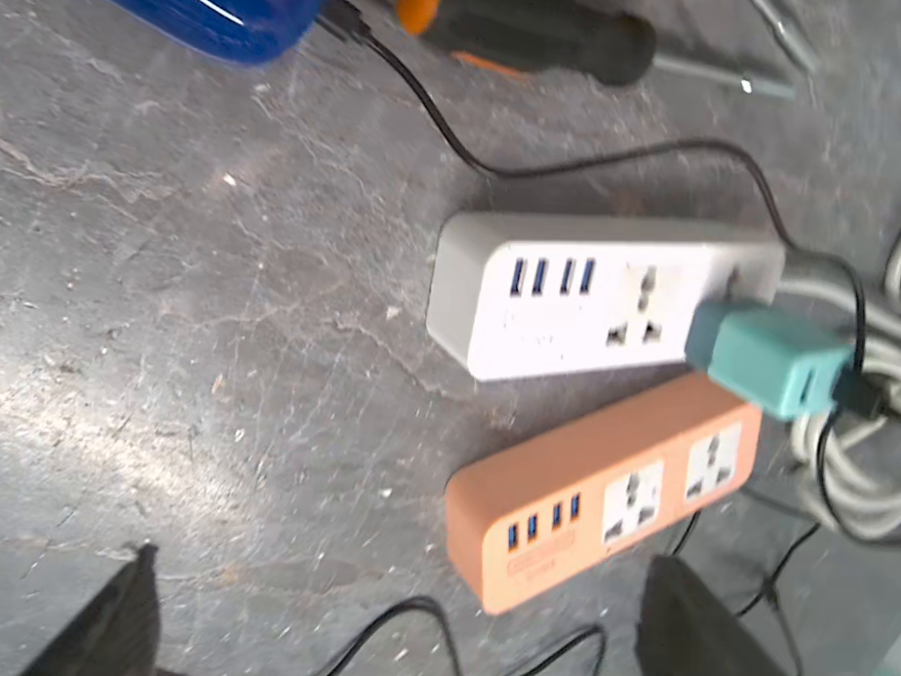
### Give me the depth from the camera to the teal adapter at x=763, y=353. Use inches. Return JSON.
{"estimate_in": 9.5}

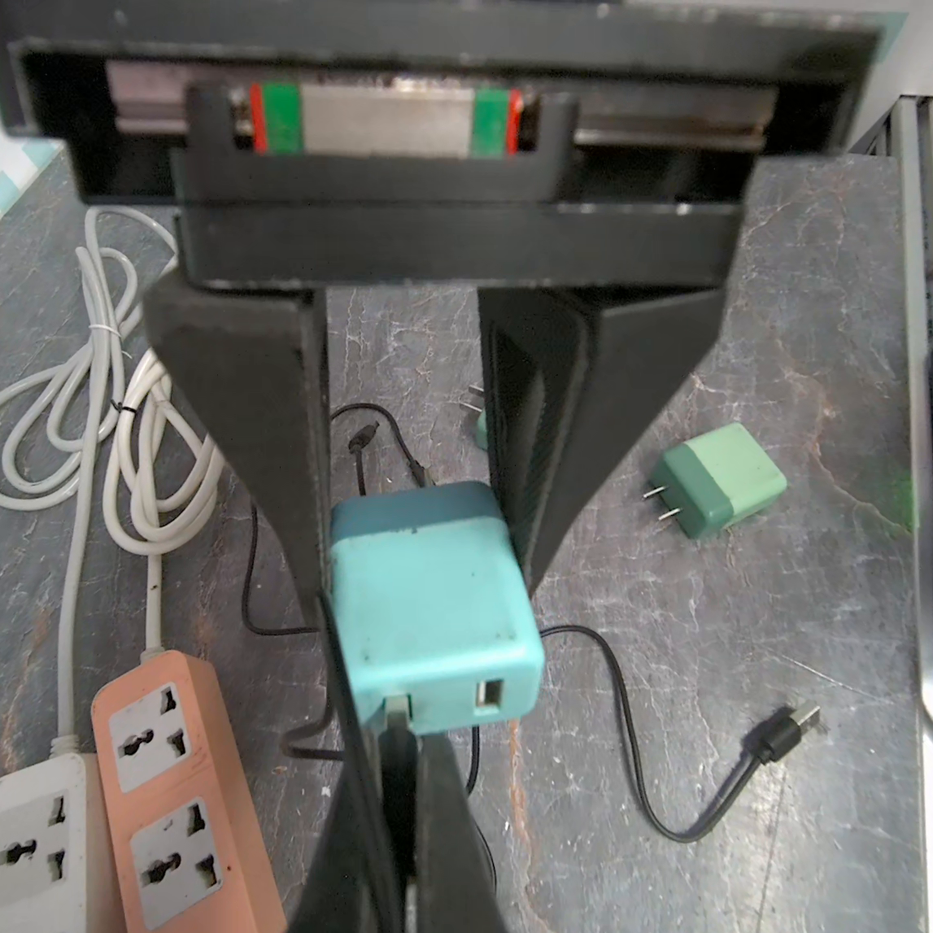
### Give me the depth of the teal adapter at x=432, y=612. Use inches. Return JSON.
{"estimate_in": 4.2}

